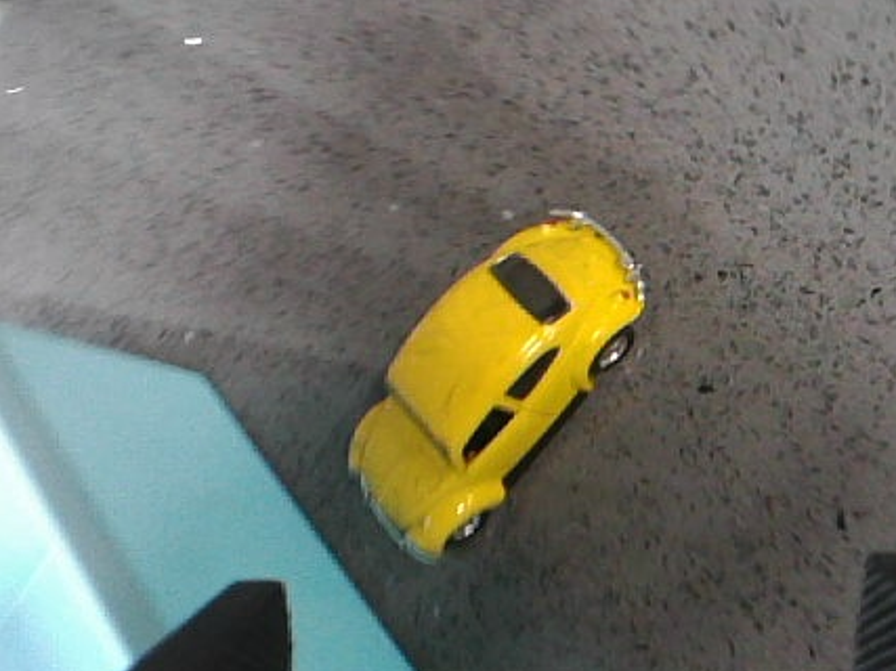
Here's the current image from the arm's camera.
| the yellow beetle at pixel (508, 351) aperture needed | 4.8 cm |
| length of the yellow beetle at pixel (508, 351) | 10.9 cm |
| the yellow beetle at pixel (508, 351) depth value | 27.6 cm |
